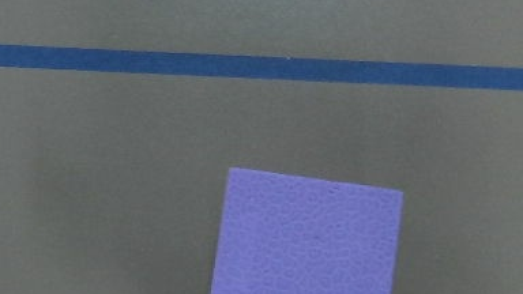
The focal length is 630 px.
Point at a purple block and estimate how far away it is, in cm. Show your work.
Position in the image: (307, 245)
Opposite edges: (216, 254), (392, 278)
Apparent size = sqrt((392 - 216)^2 + (278 - 254)^2) = 178 px
Actual size ≈ 6.0 cm
Depth = focal length * actual size / apparent size = 630 * 6.0 / 178 = 21.2 cm
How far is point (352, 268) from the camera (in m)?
0.213
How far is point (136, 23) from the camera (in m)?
0.283
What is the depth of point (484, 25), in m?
0.280
